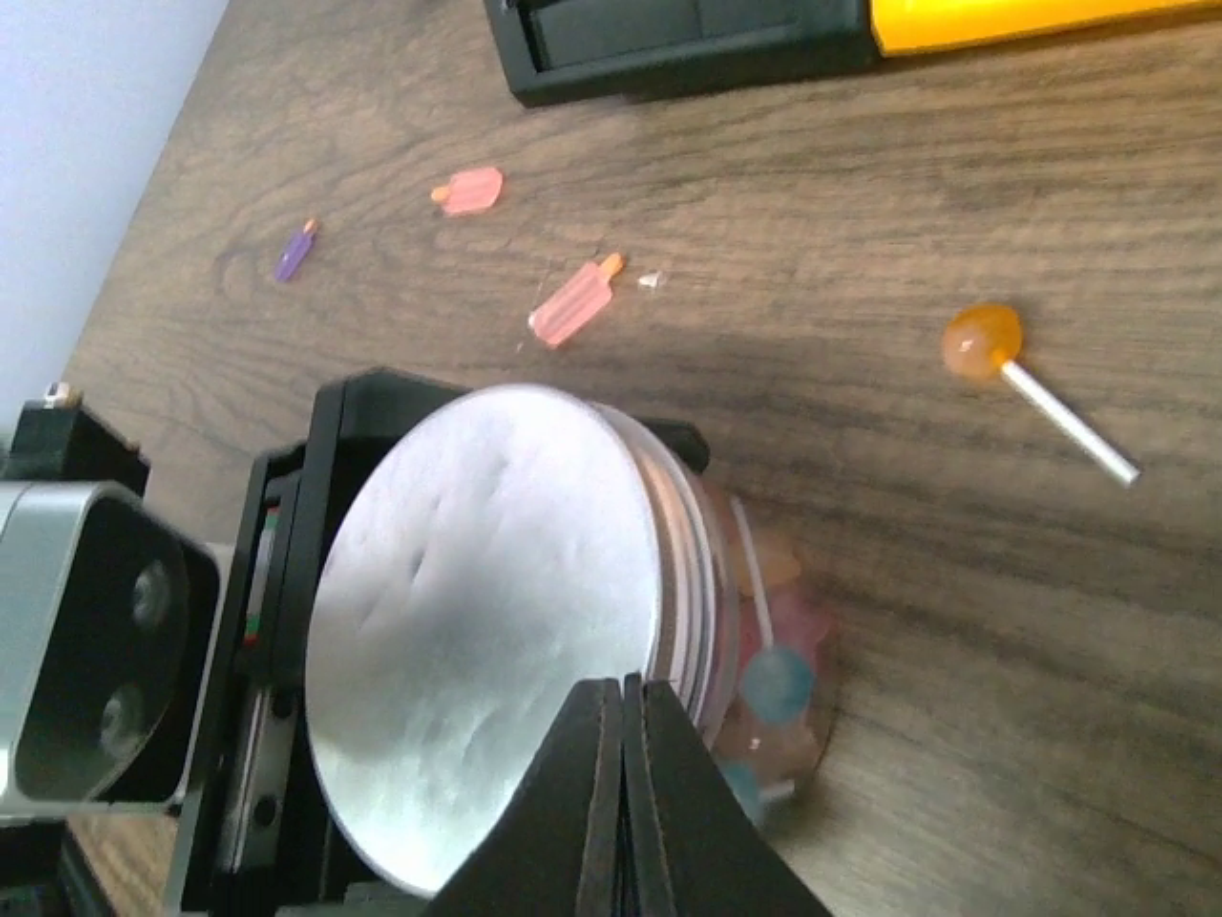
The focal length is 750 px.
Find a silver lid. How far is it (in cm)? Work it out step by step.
Position in the image: (489, 574)
Opposite edges: (316, 773), (625, 447)
Apparent size = sqrt((625 - 316)^2 + (773 - 447)^2) = 449 px
True size ≈ 7.6 cm
Depth = focal length * true size / apparent size = 750 * 7.6 / 449 = 12.7 cm
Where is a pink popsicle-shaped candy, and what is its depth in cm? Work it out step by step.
Position in the image: (579, 300)
Opposite edges: (538, 337), (623, 259)
Apparent size = sqrt((623 - 538)^2 + (337 - 259)^2) = 115 px
True size ≈ 3.6 cm
Depth = focal length * true size / apparent size = 750 * 3.6 / 115 = 23.5 cm
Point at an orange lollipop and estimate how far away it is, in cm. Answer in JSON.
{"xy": [982, 342], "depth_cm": 14.4}
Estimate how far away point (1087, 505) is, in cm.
13.4
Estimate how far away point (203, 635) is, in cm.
14.2
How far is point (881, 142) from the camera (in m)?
0.184
